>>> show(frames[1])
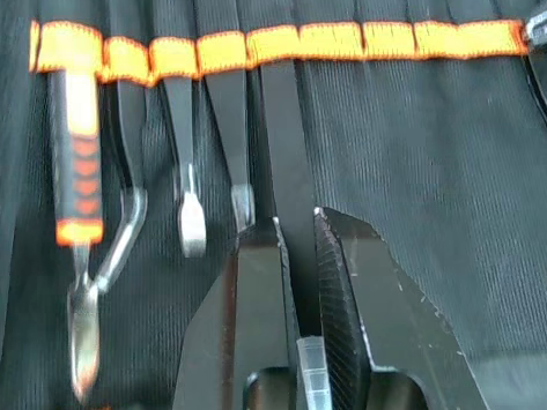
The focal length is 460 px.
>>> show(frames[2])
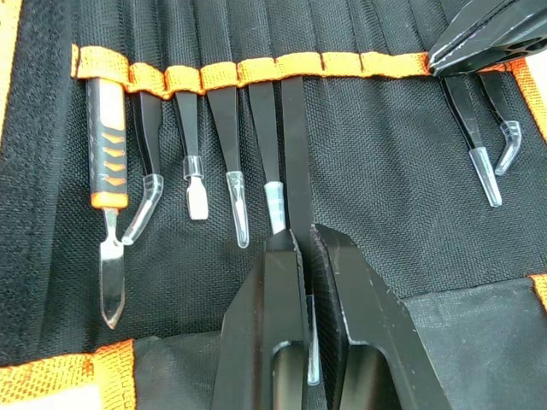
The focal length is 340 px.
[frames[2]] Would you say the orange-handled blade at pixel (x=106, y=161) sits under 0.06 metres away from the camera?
No
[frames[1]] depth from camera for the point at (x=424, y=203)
0.125 metres, roughly.
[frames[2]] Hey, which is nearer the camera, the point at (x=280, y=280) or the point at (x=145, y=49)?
Going with the point at (x=280, y=280).
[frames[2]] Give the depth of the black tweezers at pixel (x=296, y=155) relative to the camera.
Estimated at 0.120 metres.
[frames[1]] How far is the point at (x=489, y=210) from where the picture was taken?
That's 0.127 metres.
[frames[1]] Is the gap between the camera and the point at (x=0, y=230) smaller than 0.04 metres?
No
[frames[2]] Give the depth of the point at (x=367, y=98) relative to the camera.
Somewhere near 0.131 metres.
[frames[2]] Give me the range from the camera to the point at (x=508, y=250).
Looks like 0.118 metres.
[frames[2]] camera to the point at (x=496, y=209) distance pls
About 0.124 metres.
